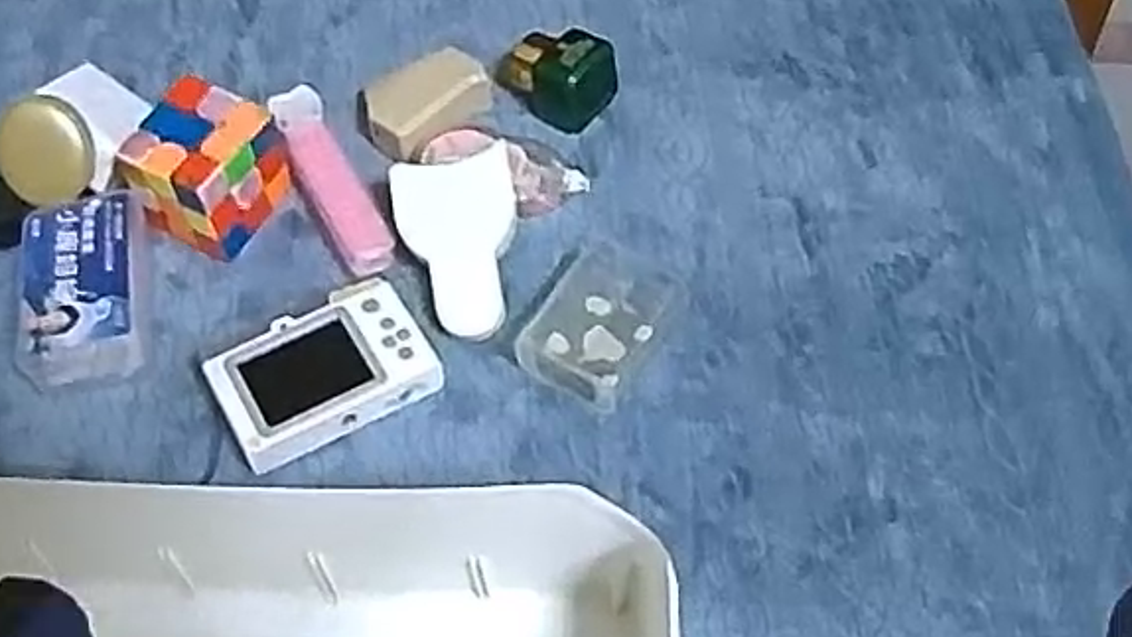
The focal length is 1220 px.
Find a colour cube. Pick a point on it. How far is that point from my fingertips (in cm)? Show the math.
Where the fingertips would meet: pixel (613, 570), depth ≈ 12.9 cm
Colour cube: pixel (208, 170), depth ≈ 50.2 cm
Ahead = object depth − fingertip depth = 50.2 − 12.9 = 37.3 cm
Right of the fingertips ≈ -17.0 cm
Down from the fingertips ≈ -6.4 cm
Total distance = √(ahead² + right² + down²) = √(37.3² + (-17.0)² + (-6.4)²) = 41.5 cm
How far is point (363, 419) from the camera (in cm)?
48.3
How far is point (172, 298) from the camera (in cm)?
52.5
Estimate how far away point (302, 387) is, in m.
0.475
